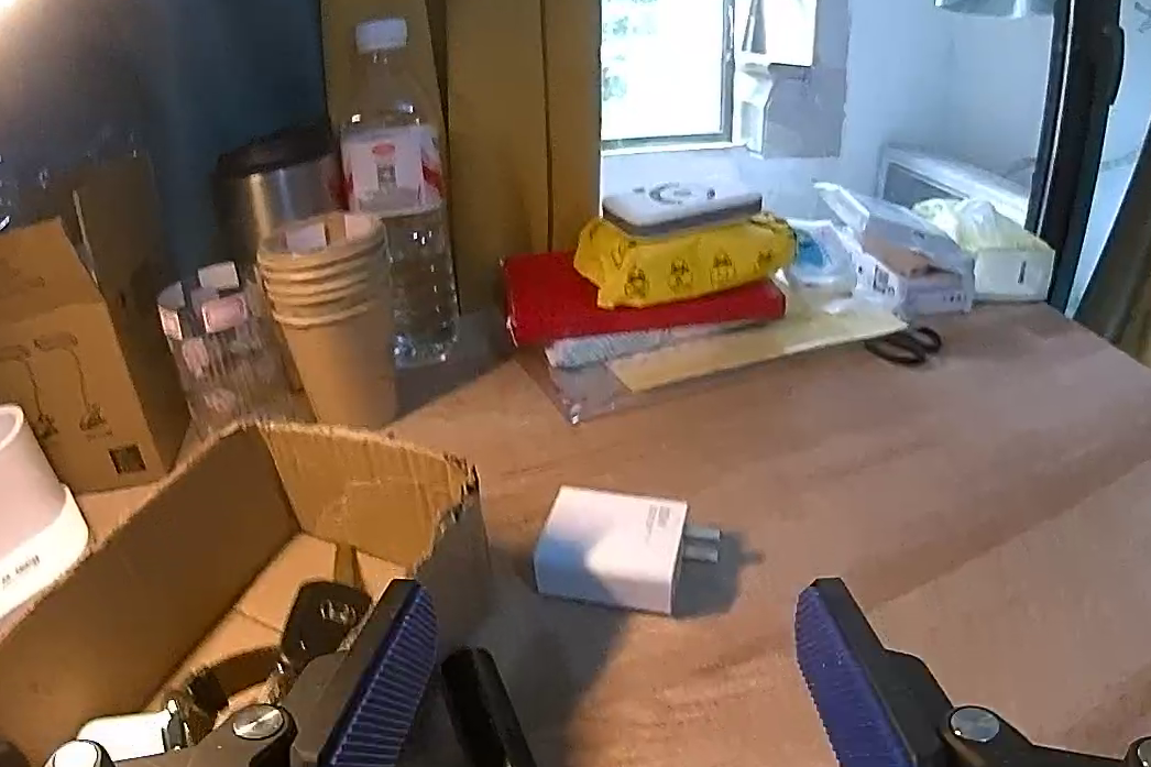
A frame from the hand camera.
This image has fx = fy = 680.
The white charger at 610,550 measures 1.9 inches across.
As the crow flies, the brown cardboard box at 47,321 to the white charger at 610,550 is 12.5 inches.
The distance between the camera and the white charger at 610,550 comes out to 10.3 inches.
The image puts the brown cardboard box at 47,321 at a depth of 10.5 inches.
